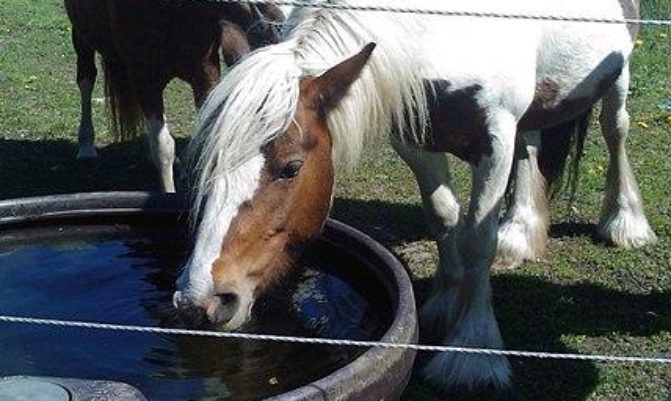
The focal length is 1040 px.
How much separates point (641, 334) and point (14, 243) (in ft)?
8.92

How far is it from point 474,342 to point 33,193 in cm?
326

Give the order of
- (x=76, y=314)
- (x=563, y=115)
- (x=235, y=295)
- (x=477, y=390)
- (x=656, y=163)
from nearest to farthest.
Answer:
(x=235, y=295)
(x=76, y=314)
(x=477, y=390)
(x=563, y=115)
(x=656, y=163)

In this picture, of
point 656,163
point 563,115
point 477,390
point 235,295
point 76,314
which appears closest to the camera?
point 235,295

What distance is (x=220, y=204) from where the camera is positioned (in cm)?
296

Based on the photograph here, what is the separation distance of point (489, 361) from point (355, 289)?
1.05 meters

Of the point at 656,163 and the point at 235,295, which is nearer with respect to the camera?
the point at 235,295

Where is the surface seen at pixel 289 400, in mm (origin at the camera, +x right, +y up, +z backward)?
(-99, -427, -2228)

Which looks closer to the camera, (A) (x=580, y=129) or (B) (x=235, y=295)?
(B) (x=235, y=295)

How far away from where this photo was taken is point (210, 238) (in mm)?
2938

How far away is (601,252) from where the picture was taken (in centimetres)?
562

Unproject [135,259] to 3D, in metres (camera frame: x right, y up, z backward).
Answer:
(-0.72, -0.21, -3.72)

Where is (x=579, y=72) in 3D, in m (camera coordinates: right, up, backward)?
(1.10, 0.58, -4.74)

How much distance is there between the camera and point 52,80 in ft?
28.8

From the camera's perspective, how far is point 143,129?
691cm

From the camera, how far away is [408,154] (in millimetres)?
4311

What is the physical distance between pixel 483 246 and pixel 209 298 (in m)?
1.55

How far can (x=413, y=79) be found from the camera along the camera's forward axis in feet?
11.4

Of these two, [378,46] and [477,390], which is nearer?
[378,46]

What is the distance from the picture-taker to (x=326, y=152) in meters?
3.23

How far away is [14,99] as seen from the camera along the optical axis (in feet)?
27.1

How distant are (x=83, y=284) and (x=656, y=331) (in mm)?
2549

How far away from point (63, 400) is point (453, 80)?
1987 millimetres
